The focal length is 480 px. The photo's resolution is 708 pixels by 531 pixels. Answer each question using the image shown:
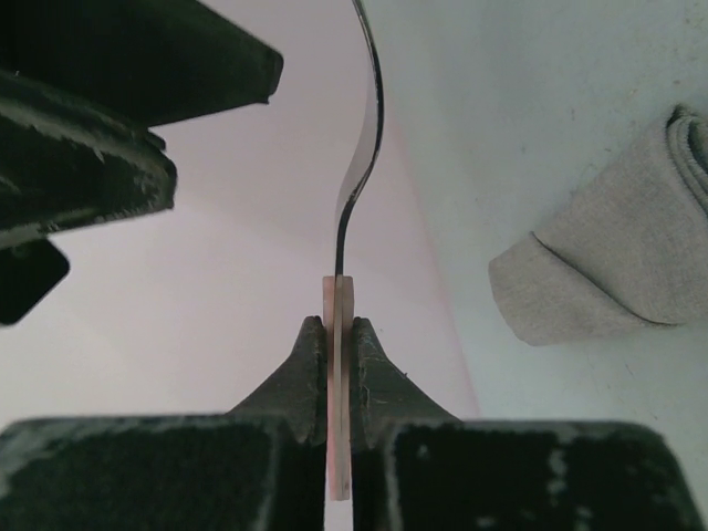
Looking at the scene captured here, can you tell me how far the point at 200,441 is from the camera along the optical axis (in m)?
0.032

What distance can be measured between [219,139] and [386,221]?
0.291 metres

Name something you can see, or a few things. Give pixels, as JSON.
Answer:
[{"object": "silver fork", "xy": [362, 155]}]

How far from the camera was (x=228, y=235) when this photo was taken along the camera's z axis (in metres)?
0.743

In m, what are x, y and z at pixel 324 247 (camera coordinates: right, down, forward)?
(-0.046, -0.029, 0.752)

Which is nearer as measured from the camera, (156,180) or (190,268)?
(156,180)

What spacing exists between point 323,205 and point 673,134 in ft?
1.917

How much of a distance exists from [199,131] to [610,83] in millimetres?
619

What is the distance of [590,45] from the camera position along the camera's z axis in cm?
26.9

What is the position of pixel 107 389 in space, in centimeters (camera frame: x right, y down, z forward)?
(-38.4, 19.4, 73.4)

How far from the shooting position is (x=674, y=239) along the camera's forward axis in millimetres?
228

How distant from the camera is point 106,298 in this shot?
73.2 centimetres

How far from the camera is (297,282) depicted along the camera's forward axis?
0.751 meters

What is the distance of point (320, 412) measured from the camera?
7.7cm

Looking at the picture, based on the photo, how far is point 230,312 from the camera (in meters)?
0.746

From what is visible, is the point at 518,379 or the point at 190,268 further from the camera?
the point at 190,268

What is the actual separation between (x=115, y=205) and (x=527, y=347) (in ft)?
1.536

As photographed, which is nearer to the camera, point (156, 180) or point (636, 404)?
point (156, 180)
